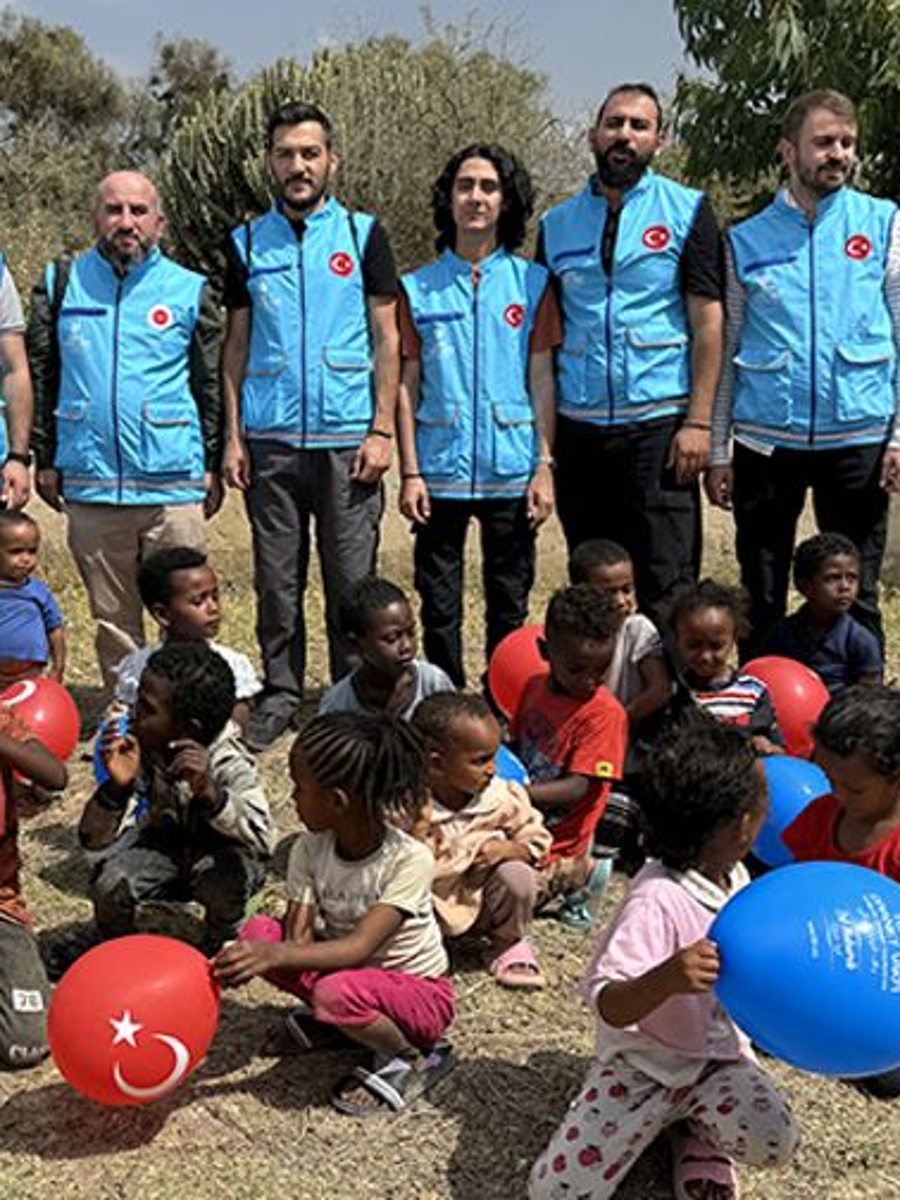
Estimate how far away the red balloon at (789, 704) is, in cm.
462.9
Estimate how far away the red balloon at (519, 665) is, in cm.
500.0
